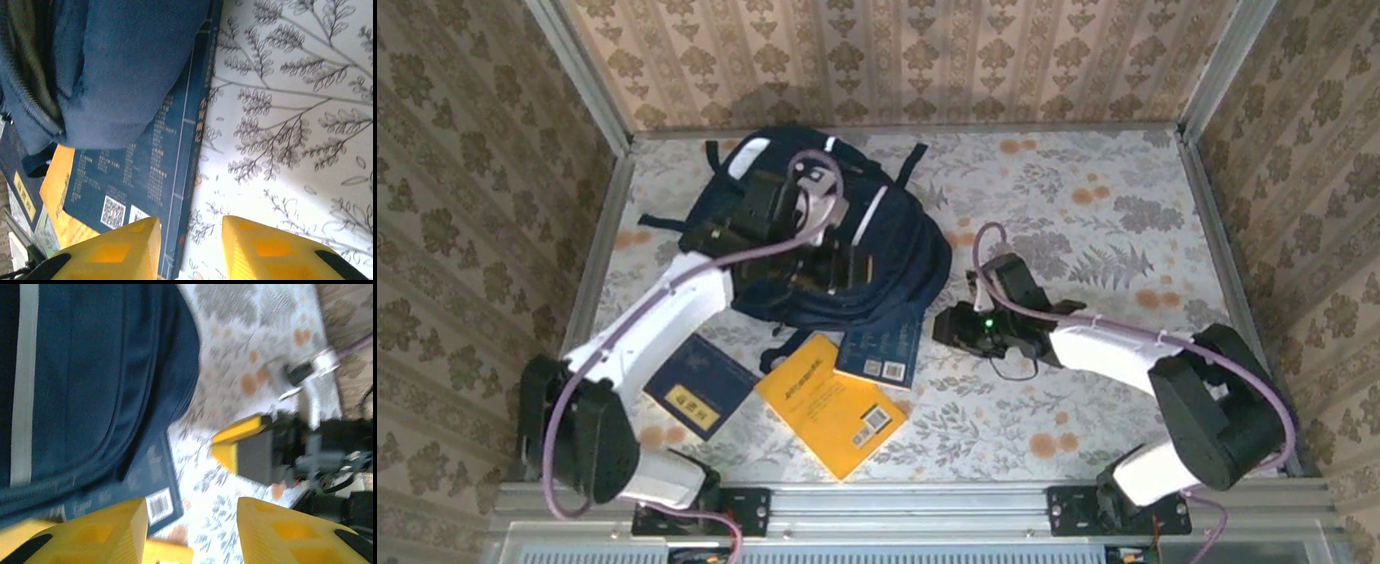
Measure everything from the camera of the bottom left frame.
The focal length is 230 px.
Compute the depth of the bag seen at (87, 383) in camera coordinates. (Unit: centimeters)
roughly 15.2cm
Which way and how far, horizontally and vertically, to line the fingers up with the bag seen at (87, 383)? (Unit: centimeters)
left: 7.0cm and up: 3.0cm
